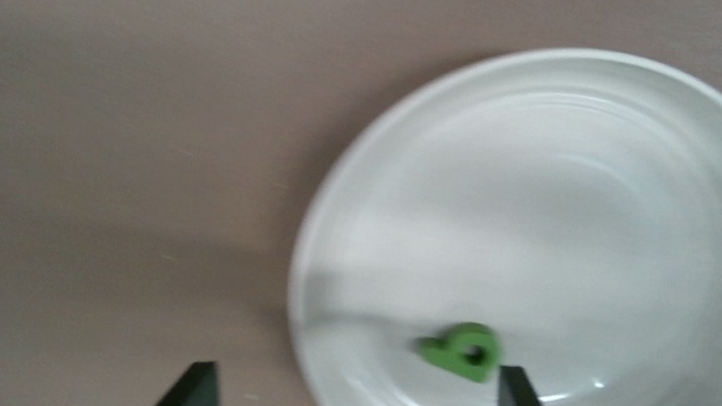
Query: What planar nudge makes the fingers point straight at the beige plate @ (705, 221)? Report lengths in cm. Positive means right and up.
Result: [+13.5, +4.5]
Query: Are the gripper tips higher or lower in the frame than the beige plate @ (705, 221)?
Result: lower
